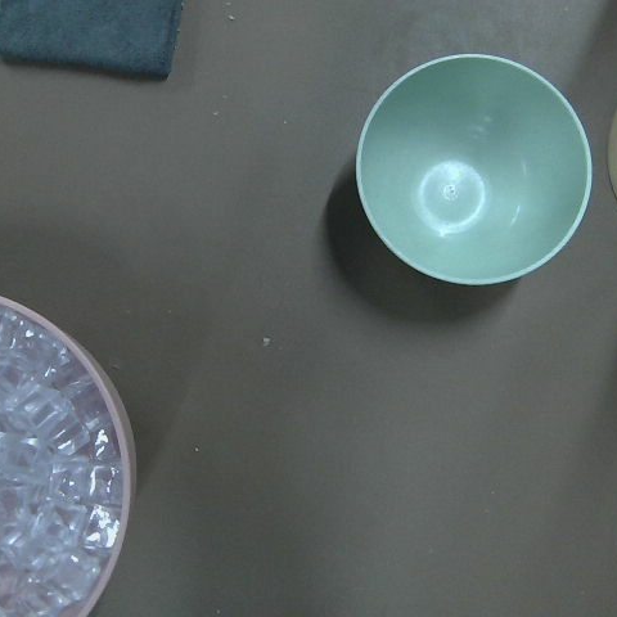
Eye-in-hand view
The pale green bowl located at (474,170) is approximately 13.3 cm in width.
